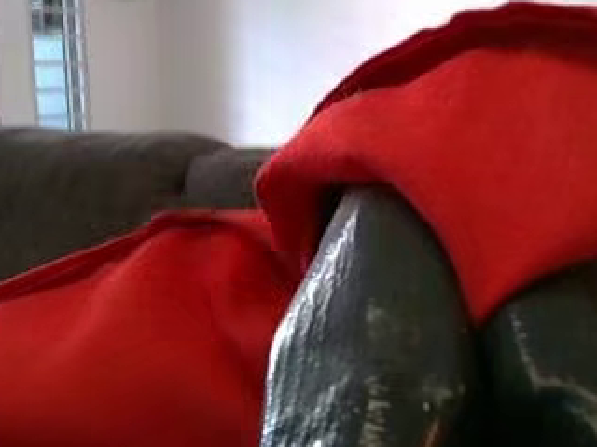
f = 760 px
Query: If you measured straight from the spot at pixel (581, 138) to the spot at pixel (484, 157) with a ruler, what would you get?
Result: about 0.9 centimetres
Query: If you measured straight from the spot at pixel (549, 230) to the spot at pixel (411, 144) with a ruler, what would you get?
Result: about 1.5 centimetres
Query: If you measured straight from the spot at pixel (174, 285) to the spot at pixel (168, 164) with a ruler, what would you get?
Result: about 70.7 centimetres
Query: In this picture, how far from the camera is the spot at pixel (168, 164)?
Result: about 78.6 centimetres
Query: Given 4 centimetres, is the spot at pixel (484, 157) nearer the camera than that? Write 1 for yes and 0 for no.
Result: 0
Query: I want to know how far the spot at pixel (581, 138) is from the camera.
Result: about 6.6 centimetres
